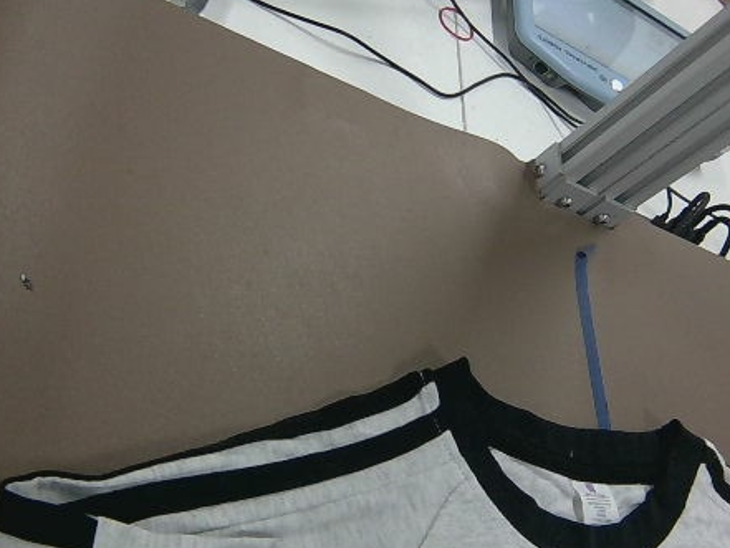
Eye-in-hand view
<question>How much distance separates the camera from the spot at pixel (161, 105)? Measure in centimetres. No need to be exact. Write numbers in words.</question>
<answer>thirty-seven centimetres</answer>
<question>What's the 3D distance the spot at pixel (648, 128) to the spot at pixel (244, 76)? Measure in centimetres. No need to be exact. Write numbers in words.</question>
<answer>twenty-three centimetres</answer>
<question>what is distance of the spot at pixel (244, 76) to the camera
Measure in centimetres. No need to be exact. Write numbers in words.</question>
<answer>forty-one centimetres</answer>
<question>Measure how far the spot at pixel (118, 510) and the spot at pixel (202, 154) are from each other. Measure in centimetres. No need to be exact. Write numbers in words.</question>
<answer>seventeen centimetres</answer>
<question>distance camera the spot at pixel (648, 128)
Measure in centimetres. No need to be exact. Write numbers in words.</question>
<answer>forty-four centimetres</answer>
